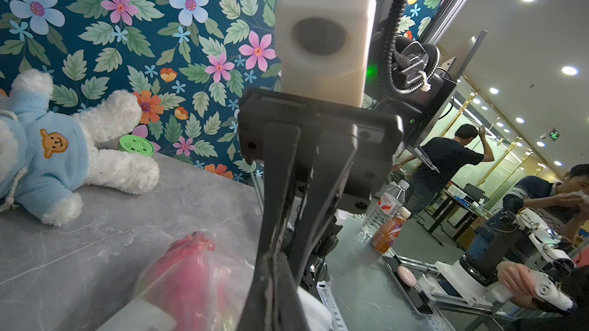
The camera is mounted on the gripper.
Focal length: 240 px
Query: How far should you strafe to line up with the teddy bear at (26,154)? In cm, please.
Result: The horizontal offset in the image from the tool tip to the teddy bear at (26,154) is 32.8 cm to the left.
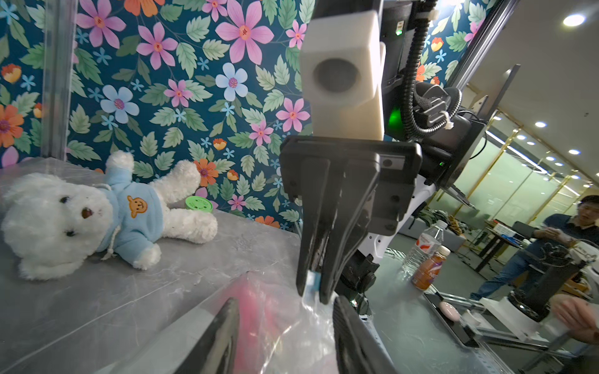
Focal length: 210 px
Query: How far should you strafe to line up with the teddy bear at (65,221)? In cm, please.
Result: The horizontal offset in the image from the tool tip to the teddy bear at (65,221) is 31.8 cm to the left.
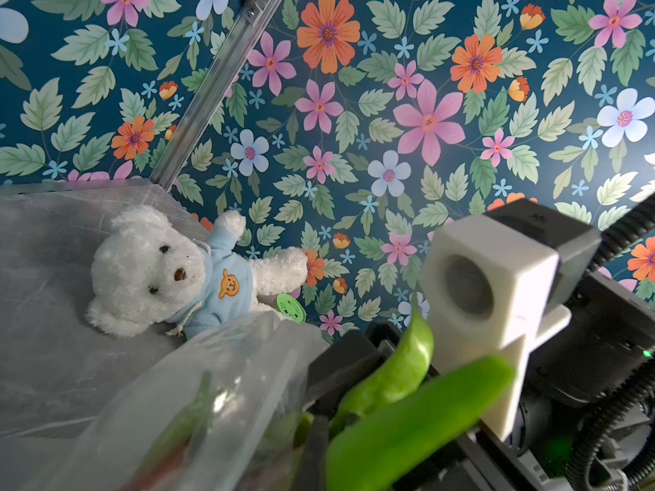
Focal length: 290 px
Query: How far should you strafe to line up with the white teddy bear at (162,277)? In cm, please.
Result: The horizontal offset in the image from the tool tip to the white teddy bear at (162,277) is 20.5 cm to the left.
